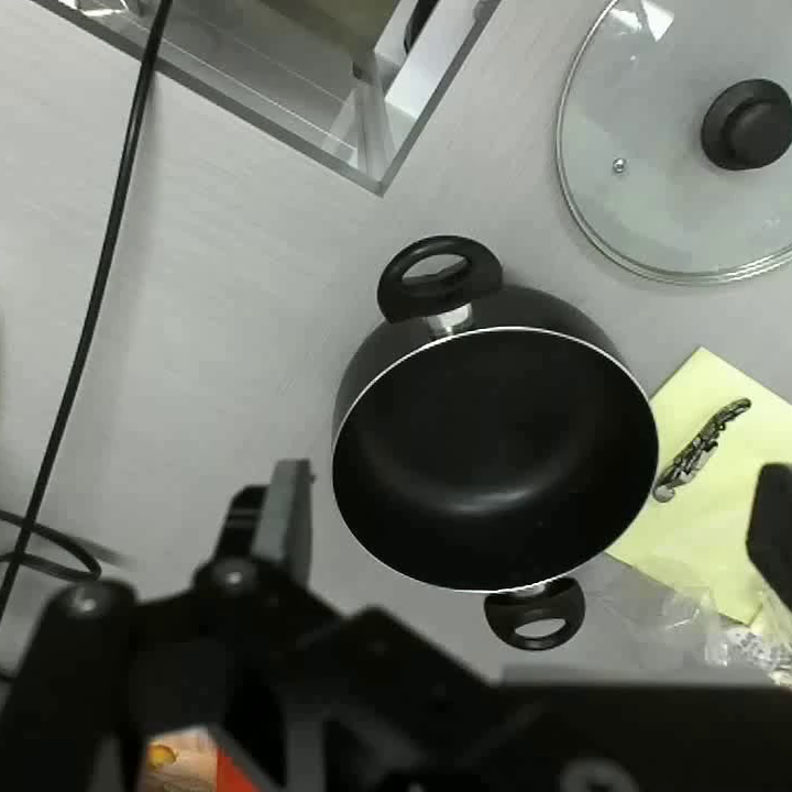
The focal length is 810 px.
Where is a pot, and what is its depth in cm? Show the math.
Location: (490, 452)
Edge pixels: (356, 354), (625, 528)
Size in the image = √((625 − 356)² + (528 − 354)²) = 320 px
True size ≈ 25.6 cm
Depth = focal length × true size ÷ size in the image = 810 × 25.6 ÷ 320 = 64.8 cm
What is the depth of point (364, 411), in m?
0.678
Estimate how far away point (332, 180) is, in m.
0.596
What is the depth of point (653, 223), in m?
0.616
